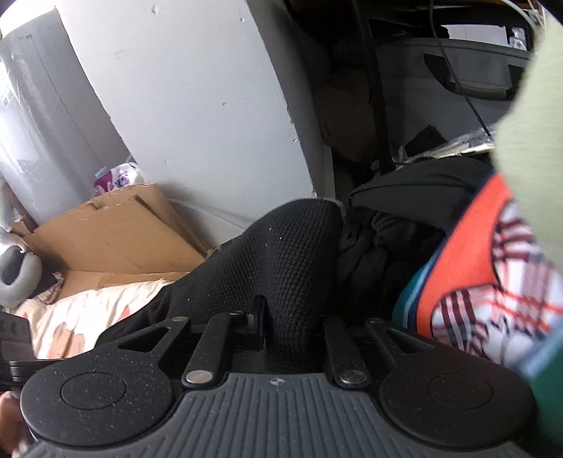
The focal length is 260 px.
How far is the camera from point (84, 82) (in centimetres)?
46.3

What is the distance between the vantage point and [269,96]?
0.240 metres

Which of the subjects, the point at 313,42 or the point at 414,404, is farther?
the point at 313,42

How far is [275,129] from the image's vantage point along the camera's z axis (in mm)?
268

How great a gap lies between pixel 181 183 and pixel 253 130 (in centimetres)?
13.2

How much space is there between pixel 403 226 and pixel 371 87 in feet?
0.759

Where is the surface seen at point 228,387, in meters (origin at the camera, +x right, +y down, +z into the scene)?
(-0.012, 0.034, 0.053)

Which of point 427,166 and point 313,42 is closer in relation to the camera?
point 427,166

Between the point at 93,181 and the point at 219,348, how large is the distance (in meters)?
0.673

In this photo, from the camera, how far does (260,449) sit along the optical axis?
1.42 inches

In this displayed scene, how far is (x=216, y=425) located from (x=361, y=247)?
0.845 feet

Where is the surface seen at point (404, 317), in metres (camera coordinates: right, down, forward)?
(0.074, 0.046, 0.138)

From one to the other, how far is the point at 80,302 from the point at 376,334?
0.752 meters

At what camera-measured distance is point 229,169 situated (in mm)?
313

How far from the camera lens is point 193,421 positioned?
0.041 m

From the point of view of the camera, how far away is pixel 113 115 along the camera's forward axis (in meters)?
0.266

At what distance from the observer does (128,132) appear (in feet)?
0.936

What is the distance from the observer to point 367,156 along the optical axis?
1.662ft

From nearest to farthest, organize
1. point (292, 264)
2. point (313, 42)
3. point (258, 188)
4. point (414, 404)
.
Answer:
point (414, 404) < point (292, 264) < point (258, 188) < point (313, 42)

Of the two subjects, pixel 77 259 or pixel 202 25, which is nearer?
pixel 202 25

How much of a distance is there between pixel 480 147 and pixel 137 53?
441mm

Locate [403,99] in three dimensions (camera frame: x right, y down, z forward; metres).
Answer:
(0.199, -0.225, 0.345)

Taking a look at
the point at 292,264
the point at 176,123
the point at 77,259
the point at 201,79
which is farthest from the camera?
the point at 77,259
